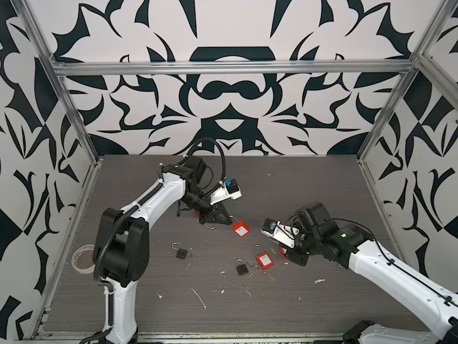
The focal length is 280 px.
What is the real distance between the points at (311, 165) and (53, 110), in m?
1.05
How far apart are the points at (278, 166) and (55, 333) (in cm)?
101.1
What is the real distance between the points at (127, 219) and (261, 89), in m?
0.74
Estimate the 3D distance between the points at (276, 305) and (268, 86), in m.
0.75
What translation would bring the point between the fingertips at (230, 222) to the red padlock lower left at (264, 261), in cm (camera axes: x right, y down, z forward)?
11.5, 13.2, 5.4
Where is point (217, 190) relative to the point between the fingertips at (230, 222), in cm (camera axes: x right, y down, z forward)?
-3.8, -9.8, -7.0
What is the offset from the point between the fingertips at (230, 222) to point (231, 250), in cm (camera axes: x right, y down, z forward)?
1.1, 10.7, 9.9
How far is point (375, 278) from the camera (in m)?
0.53
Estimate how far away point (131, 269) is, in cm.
53.3
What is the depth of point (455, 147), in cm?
81.3
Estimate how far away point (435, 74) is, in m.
0.84
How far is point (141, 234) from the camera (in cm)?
52.7
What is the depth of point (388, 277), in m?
0.50
